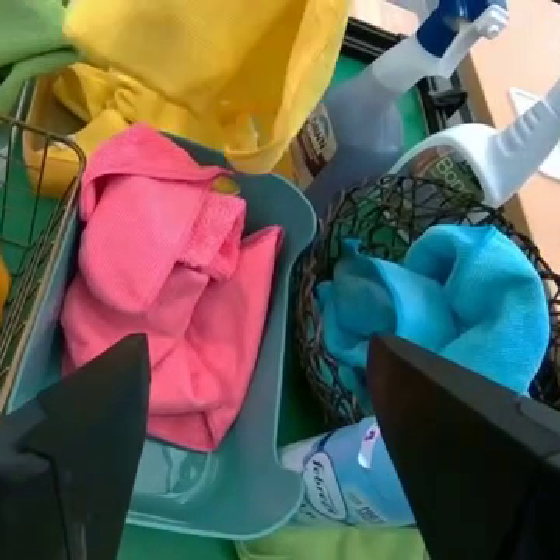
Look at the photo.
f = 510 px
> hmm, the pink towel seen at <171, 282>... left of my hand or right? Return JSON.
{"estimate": "left"}
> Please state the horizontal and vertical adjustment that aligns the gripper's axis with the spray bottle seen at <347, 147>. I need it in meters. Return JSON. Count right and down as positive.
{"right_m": 0.12, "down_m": -0.01}
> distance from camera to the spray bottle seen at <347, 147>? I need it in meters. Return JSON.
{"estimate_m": 0.48}
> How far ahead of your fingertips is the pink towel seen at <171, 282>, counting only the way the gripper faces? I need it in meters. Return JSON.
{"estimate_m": 0.25}
